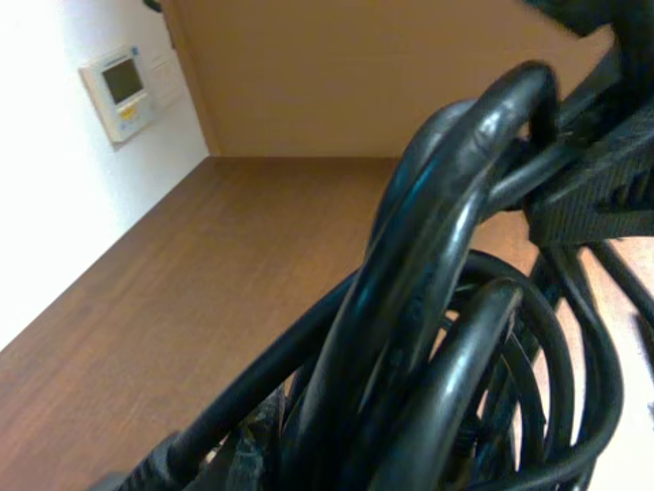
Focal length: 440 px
extra camera distance the spot at column 277, row 198 compared to the spot at column 70, row 233	13.0 cm
the spot at column 357, row 261 depth (from camera)	61.3 cm
the spot at column 55, row 458 → the spot at column 277, row 198 length	49.5 cm
the spot at column 639, row 188 depth from viewpoint	10.9 cm
